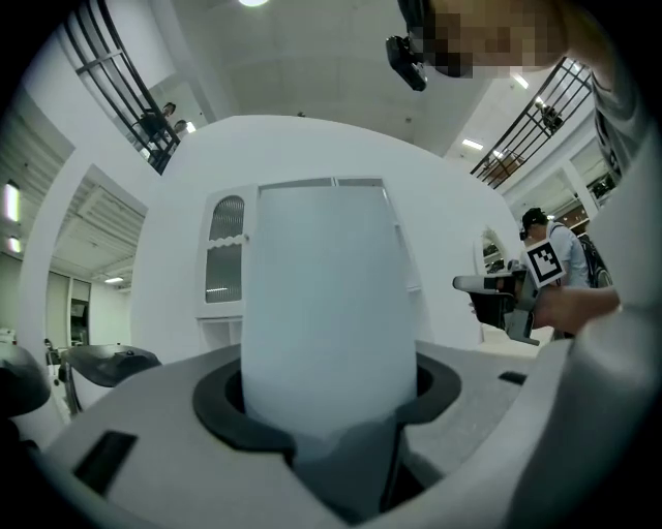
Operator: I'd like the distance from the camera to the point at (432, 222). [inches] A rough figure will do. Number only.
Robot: 41
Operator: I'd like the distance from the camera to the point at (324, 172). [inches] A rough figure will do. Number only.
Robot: 42
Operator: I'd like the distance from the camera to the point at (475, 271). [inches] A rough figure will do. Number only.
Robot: 38
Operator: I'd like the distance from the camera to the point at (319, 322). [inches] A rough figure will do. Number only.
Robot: 3
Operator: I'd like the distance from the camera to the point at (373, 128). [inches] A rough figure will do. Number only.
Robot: 121
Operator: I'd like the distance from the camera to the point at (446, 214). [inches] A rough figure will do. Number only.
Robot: 42
